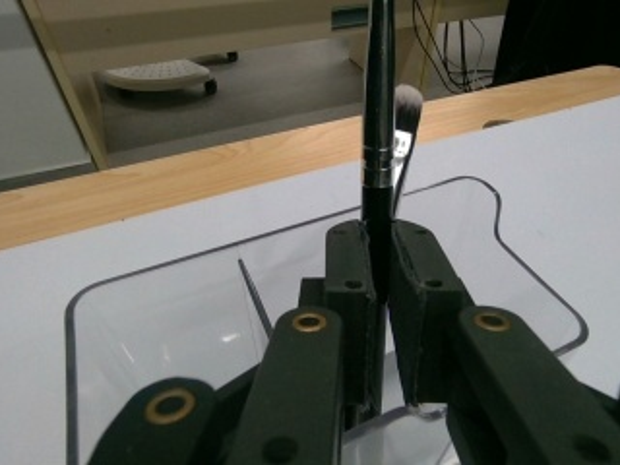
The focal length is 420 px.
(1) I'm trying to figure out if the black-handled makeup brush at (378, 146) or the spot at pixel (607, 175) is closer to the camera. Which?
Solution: black-handled makeup brush at (378, 146)
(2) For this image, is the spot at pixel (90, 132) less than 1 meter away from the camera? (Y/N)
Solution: N
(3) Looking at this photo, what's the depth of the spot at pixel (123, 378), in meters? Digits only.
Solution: 0.113
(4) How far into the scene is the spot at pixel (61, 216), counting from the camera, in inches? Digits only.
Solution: 12.4
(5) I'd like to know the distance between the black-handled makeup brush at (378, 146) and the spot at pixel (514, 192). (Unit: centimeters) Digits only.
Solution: 24.7
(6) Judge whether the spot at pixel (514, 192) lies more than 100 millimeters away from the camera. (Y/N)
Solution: Y
